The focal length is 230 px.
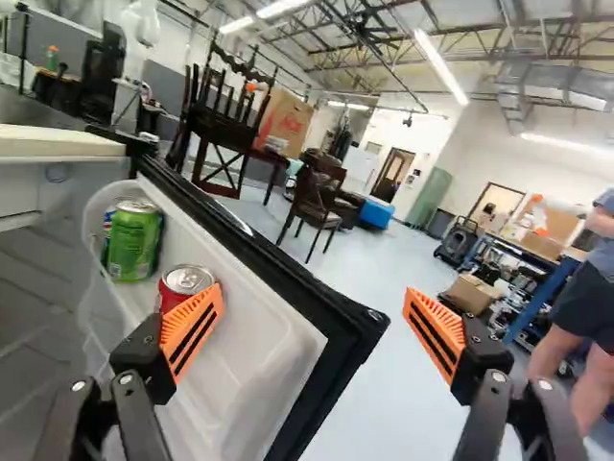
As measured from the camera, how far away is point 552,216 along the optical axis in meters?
3.96

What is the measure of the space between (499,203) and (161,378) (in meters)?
6.78

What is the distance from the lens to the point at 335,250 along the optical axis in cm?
272.6

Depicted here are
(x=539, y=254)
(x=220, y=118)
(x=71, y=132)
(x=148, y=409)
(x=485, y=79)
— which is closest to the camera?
(x=148, y=409)

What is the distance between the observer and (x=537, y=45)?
10.740ft

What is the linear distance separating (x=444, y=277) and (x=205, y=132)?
3593mm

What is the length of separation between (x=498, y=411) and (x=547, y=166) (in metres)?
6.84

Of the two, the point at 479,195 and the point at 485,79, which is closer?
the point at 485,79

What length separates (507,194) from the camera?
5.17 m

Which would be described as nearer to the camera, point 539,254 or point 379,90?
point 539,254

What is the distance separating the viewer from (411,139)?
6004mm

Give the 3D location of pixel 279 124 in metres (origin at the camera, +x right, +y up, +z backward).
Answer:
(-0.399, 1.244, -2.481)

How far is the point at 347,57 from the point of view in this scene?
578.1cm

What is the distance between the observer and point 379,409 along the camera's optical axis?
106.1 centimetres

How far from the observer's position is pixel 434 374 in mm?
1431

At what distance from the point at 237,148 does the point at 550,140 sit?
20.611 ft

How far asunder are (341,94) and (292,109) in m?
4.50

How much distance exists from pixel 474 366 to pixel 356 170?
6364 mm

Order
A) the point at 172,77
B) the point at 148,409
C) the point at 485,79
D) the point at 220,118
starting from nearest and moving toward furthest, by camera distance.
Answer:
the point at 148,409 < the point at 220,118 < the point at 172,77 < the point at 485,79

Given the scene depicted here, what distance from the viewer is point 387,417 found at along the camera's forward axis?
40.98 inches

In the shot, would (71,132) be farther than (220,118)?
No

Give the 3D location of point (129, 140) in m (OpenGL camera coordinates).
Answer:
(-0.303, 0.159, -0.366)

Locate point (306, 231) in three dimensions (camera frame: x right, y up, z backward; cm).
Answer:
(-12.7, 9.4, -292.9)
